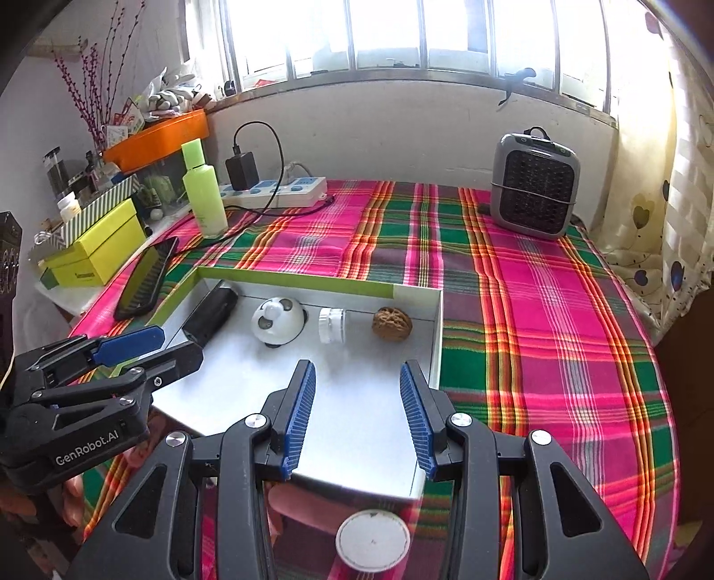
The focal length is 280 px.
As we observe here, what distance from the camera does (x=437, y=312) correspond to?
198 millimetres

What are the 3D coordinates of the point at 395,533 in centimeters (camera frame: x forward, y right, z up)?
(9.1, 1.9, -10.7)

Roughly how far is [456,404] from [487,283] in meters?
0.133

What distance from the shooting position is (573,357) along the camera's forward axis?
176 mm

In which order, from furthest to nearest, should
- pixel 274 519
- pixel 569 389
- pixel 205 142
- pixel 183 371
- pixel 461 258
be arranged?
pixel 205 142
pixel 461 258
pixel 569 389
pixel 183 371
pixel 274 519

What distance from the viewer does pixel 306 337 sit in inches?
8.67

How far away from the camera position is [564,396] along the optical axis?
15.5cm

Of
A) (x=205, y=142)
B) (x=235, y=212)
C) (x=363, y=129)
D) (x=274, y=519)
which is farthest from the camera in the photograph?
(x=205, y=142)

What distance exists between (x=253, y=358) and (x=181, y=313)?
103mm

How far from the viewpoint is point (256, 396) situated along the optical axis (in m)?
0.183

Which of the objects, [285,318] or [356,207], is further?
[356,207]

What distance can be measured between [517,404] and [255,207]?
452 millimetres

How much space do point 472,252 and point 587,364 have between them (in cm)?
17.8

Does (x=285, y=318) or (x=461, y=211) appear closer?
(x=285, y=318)

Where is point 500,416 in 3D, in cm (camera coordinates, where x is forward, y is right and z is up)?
(15.4, 9.8, -7.8)

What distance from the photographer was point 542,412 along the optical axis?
14.9cm

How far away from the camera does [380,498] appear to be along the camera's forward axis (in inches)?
4.19

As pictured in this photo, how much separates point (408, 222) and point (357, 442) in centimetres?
28.1

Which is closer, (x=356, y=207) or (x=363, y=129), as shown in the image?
(x=356, y=207)

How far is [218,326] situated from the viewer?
0.228 m

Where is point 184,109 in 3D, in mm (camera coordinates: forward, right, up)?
(397, -367, 410)

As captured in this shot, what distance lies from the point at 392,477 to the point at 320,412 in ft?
0.214

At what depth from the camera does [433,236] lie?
320mm
